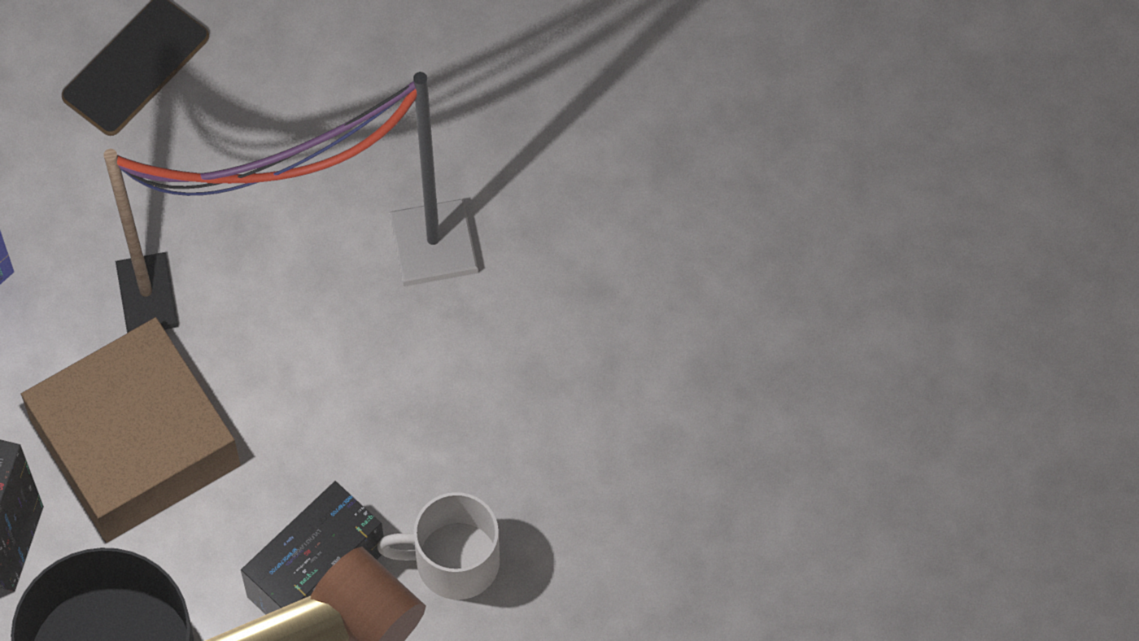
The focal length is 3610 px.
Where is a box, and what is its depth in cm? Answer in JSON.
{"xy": [131, 429], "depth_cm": 353.1}
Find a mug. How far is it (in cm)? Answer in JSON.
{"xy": [451, 546], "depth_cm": 355.5}
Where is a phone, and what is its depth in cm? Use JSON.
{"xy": [135, 66], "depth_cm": 376.4}
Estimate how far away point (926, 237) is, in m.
3.69
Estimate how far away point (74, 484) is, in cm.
353.3
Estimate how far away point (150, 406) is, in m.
3.54
